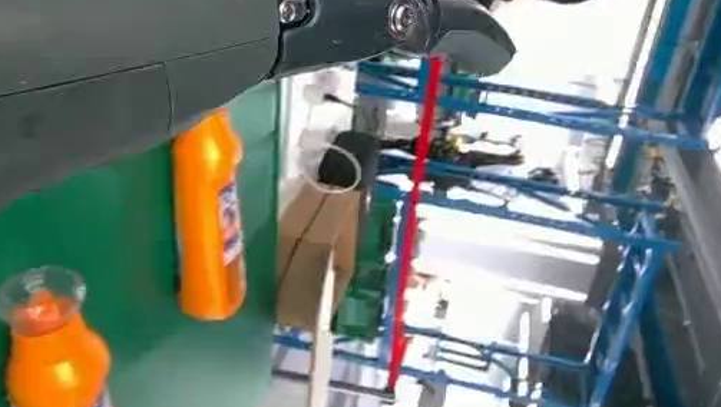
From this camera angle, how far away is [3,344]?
18.50 inches

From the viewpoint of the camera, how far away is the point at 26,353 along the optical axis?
446 mm

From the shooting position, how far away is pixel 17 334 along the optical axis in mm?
445

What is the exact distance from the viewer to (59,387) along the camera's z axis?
1.498ft
